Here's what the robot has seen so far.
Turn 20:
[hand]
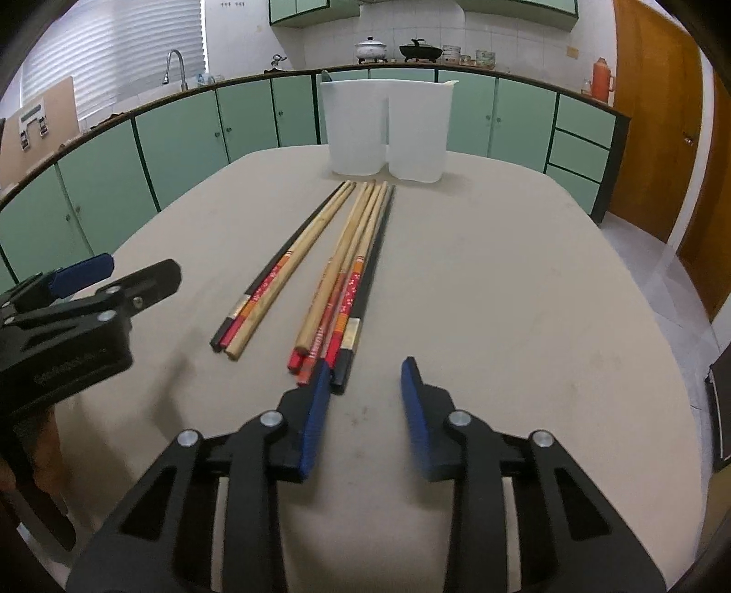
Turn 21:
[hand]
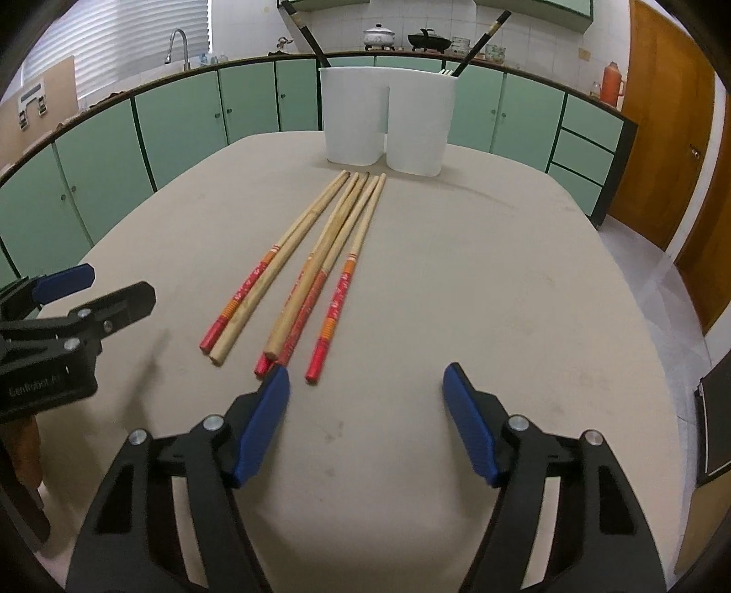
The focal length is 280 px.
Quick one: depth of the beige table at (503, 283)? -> Approximately 17.2 centimeters.
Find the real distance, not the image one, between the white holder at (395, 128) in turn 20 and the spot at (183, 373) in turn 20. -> Approximately 30.3 centimeters.
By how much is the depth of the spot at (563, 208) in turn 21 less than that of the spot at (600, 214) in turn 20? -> 95.0 centimeters.
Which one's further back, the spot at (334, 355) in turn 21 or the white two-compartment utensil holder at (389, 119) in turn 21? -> The white two-compartment utensil holder at (389, 119) in turn 21.
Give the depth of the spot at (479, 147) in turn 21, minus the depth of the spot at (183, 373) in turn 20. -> 130.0 centimeters.
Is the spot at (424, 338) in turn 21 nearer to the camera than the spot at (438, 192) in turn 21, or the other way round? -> The spot at (424, 338) in turn 21.
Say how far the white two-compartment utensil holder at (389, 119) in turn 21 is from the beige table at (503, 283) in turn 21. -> Approximately 21.5 centimeters.
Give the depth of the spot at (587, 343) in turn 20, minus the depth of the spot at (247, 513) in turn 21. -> 5.5 centimeters.
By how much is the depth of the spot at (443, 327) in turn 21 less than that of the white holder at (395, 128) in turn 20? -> 12.4 centimeters.
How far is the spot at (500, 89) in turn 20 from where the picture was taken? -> Approximately 110.9 centimeters.
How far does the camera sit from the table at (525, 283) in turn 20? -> Approximately 17.3 centimeters.
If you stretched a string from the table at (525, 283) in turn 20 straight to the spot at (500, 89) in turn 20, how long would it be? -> Approximately 163.6 centimeters.
